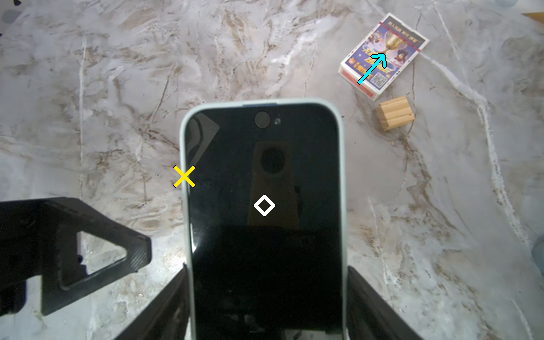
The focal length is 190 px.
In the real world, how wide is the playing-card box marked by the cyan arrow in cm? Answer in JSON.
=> {"result_cm": 5.9}
